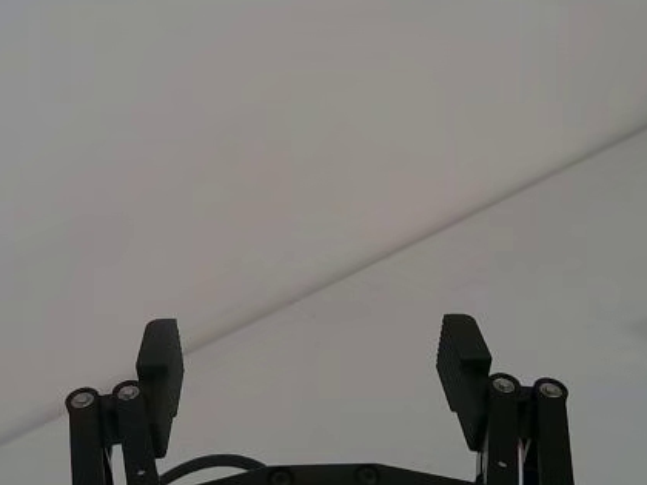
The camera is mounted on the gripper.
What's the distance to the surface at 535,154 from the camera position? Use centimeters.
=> Roughly 58.3 centimeters from the viewpoint.
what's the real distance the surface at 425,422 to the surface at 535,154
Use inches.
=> I get 12.5 inches.
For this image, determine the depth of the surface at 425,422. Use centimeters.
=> I'd estimate 37.1 centimeters.
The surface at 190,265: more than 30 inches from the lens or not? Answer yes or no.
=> No
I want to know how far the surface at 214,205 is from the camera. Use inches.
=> Close to 16.7 inches.
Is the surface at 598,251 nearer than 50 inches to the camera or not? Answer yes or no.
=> Yes
